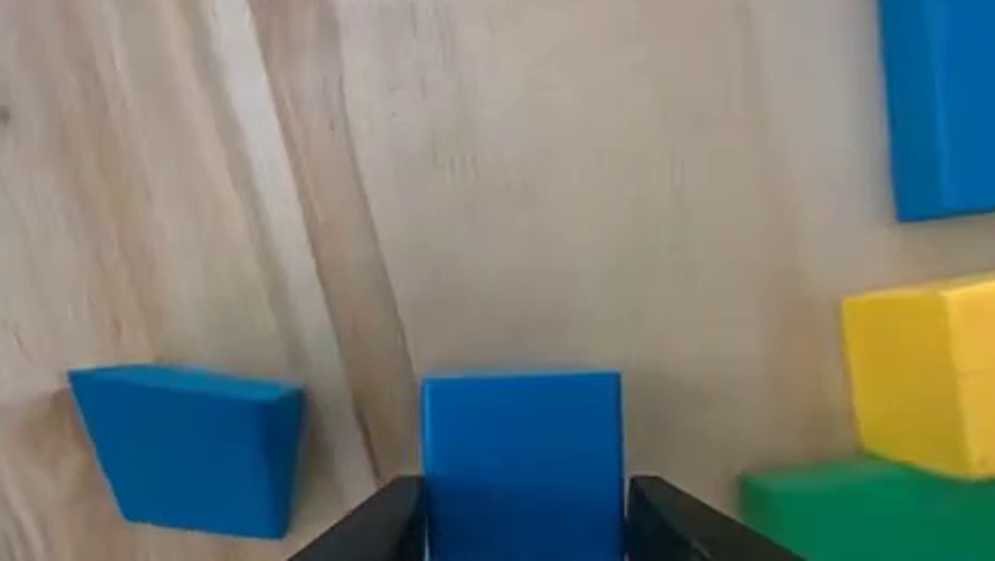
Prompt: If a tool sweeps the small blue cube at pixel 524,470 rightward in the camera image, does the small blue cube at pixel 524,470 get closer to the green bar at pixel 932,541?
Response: Yes

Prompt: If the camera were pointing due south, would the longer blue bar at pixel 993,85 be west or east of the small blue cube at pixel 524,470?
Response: West

